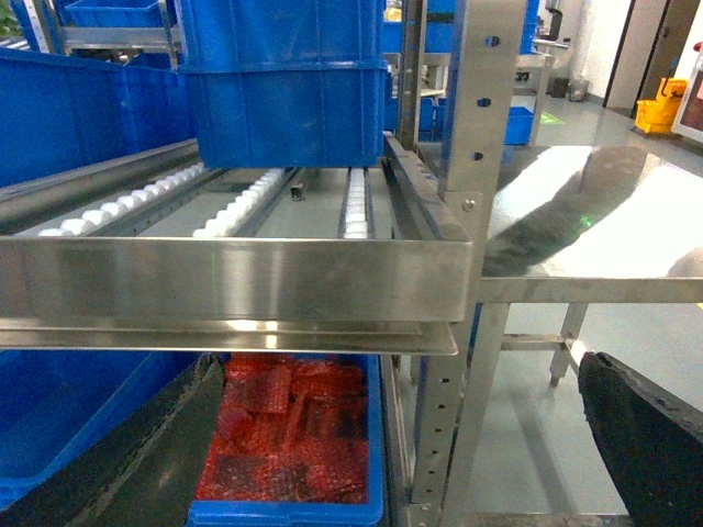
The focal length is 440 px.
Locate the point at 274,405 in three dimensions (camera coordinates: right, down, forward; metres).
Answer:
(-0.162, 0.251, 0.835)

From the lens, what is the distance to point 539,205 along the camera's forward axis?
742 mm

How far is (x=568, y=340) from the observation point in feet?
4.383

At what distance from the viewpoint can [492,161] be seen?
418 mm

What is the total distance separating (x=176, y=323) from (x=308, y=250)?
5.33 inches

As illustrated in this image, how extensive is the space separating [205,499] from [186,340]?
0.383 m

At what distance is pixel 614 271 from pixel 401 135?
24.38 inches

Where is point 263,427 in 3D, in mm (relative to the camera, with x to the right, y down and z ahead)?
(-173, 277, 790)

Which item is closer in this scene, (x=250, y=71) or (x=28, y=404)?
(x=250, y=71)

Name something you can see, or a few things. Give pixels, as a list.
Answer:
- blue bin (55, 407)
- steel table (592, 231)
- upright post (477, 288)

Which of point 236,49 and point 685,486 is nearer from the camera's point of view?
point 685,486

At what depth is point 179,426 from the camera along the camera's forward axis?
3.08 inches

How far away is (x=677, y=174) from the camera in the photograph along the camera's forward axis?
2.912 feet

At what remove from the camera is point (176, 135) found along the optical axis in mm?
991

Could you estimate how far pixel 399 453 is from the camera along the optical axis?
800 mm

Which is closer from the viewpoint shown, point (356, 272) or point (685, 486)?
point (685, 486)

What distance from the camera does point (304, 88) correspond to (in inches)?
28.51

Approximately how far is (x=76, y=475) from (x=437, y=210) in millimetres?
368
